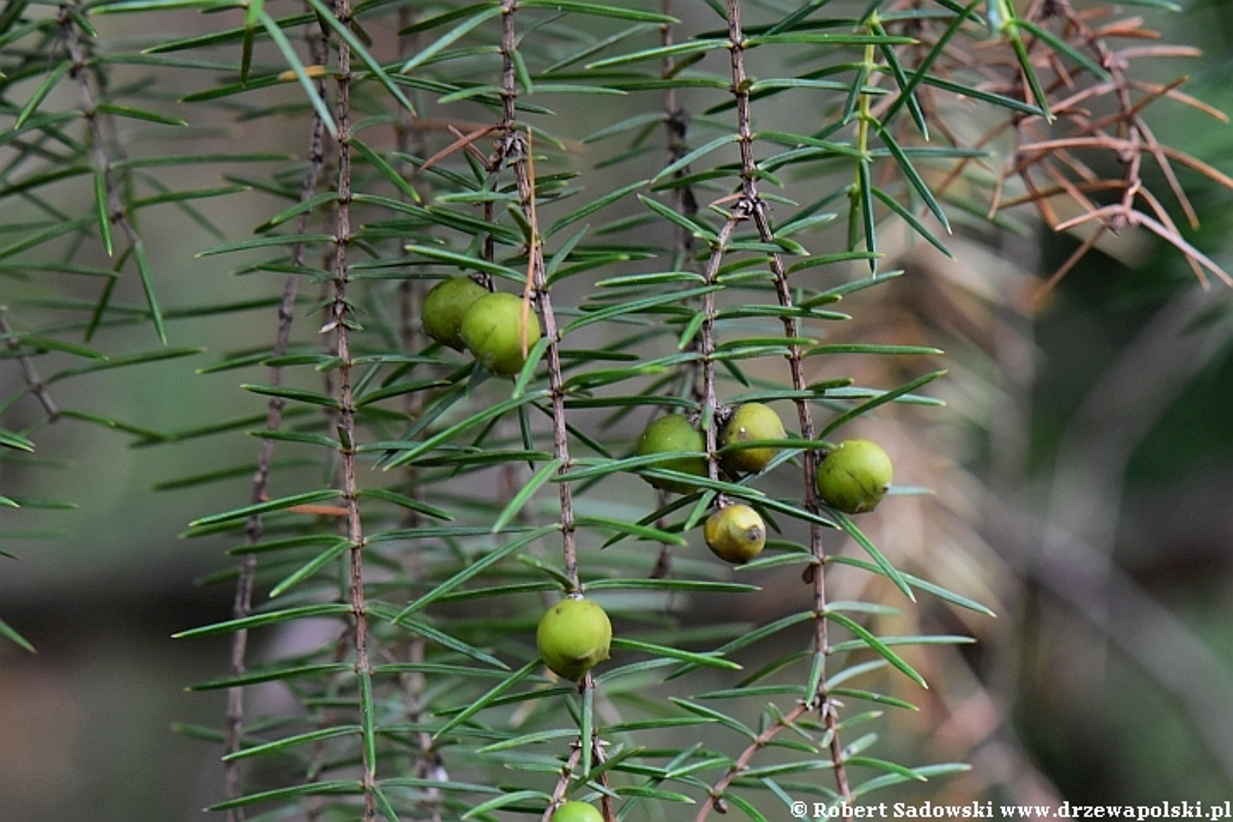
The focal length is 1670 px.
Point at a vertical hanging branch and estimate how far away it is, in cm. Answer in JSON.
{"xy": [266, 449], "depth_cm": 21.8}
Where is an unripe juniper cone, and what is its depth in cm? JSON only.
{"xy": [574, 637], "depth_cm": 16.3}
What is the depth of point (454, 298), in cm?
17.8
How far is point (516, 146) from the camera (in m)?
0.177
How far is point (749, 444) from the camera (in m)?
0.173
